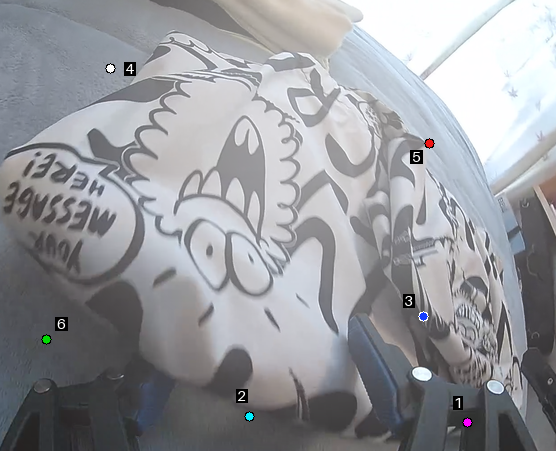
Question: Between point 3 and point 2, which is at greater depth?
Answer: Point 3.

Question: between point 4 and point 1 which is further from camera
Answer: Point 4.

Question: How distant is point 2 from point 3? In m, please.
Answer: Roughly 0.125m.

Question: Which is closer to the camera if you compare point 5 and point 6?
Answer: Point 6.

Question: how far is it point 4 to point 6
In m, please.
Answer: Roughly 0.191m.

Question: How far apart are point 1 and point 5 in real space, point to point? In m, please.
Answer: Roughly 0.590m.

